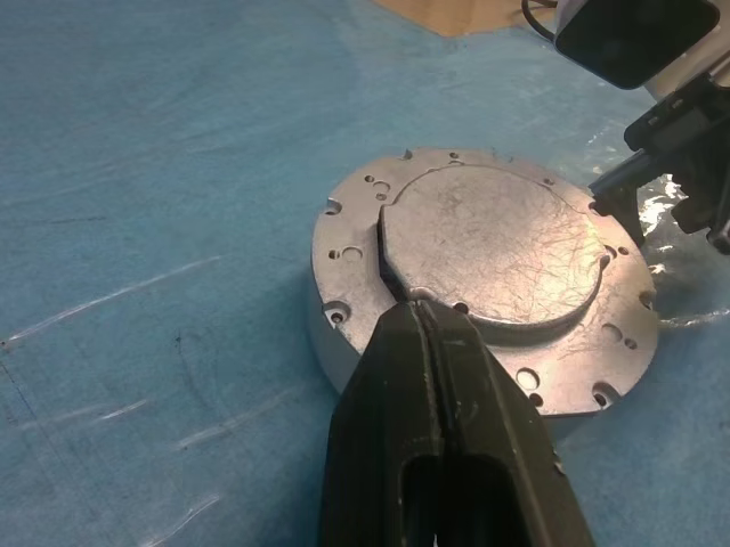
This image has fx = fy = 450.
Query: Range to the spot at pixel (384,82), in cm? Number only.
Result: 28.5
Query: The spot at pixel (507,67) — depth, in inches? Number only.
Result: 13.7
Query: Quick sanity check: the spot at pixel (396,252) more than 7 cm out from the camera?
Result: yes
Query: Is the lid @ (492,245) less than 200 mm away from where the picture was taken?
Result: yes
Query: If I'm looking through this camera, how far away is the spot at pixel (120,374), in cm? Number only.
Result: 12.4
